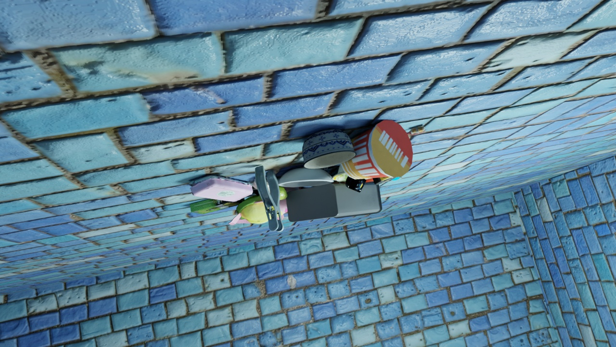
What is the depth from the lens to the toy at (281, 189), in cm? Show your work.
Edge pixels: (253, 181), (287, 196)
True size across the view ≈ 10.3 cm
Size in the image = √((287 − 253)² + (196 − 181)²) = 37 px
Focal length ≈ 440 px
Distance = focal length × true size / size in the image = 440 × 10.3 / 37 = 122.5 cm
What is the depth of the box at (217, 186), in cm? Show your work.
Edge pixels: (190, 182), (252, 192)
True size across the view ≈ 16.4 cm
Size in the image = √((252 − 190)² + (192 − 182)²) = 63 px
Distance = focal length × true size / size in the image = 440 × 16.4 / 63 = 114.5 cm
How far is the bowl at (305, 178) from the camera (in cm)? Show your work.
Edge pixels: (278, 179), (332, 177)
True size across the view ≈ 14.4 cm
Size in the image = √((332 − 278)² + (179 − 177)²) = 54 px
Distance = focal length × true size / size in the image = 440 × 14.4 / 54 = 117.3 cm
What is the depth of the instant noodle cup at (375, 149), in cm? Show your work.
Edge pixels: (340, 165), (411, 165)
True size across the view ≈ 15.8 cm
Size in the image = 411 − 340 = 71 px
Distance = focal length × true size / size in the image = 440 × 15.8 / 71 = 97.9 cm
